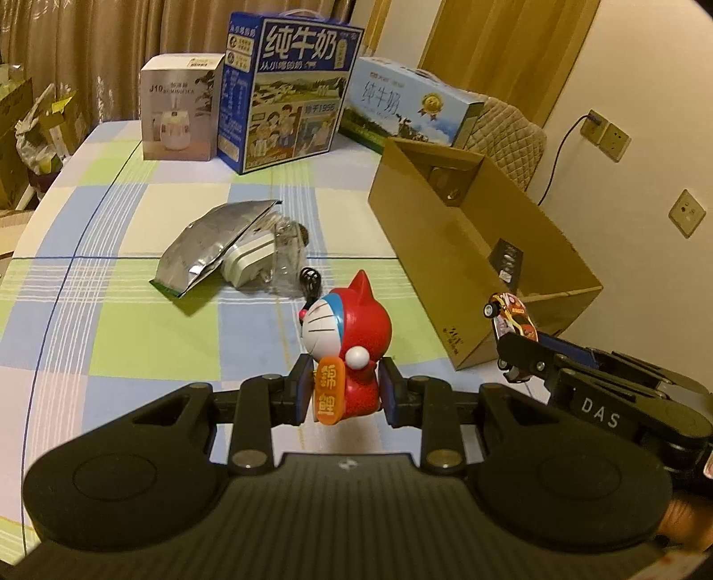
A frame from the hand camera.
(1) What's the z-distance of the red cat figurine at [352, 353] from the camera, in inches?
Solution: ~5.4 in.
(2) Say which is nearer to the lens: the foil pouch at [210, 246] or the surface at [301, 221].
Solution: The foil pouch at [210, 246].
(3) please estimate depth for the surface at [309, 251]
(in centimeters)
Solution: ~46.3 cm.
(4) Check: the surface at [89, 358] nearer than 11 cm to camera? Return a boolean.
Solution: False
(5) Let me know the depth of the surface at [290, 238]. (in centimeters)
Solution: ~38.6 cm.
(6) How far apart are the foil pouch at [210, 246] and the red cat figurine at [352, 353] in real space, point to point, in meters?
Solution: ~0.282 m.
